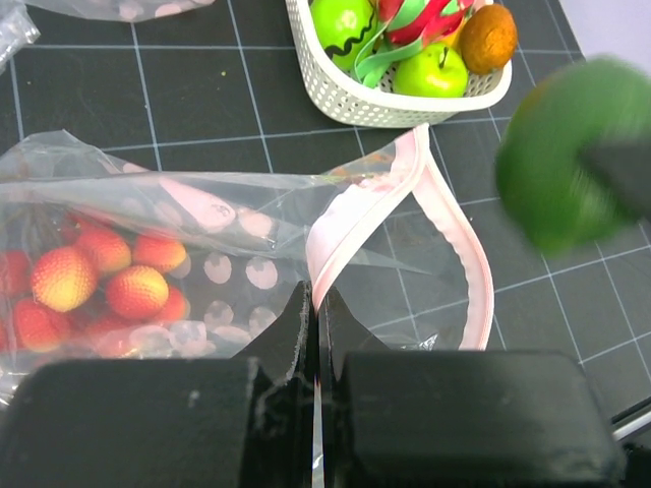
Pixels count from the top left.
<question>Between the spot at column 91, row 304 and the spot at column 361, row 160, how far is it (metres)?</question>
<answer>The real-world distance between the spot at column 361, row 160 and the spot at column 91, row 304 is approximately 0.282 metres.</answer>
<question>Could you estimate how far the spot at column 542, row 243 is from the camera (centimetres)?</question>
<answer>In this image, the depth of the spot at column 542, row 243 is roughly 17.6 centimetres.</answer>
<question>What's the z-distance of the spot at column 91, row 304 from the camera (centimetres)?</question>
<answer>From where the picture was taken, the spot at column 91, row 304 is about 30.9 centimetres away.</answer>
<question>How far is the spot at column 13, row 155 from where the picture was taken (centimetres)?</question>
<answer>The depth of the spot at column 13, row 155 is 32.4 centimetres.</answer>
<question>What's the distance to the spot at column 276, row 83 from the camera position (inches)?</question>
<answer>The spot at column 276, row 83 sits 17.0 inches from the camera.</answer>
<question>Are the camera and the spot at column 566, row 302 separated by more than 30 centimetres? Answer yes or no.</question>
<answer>yes</answer>
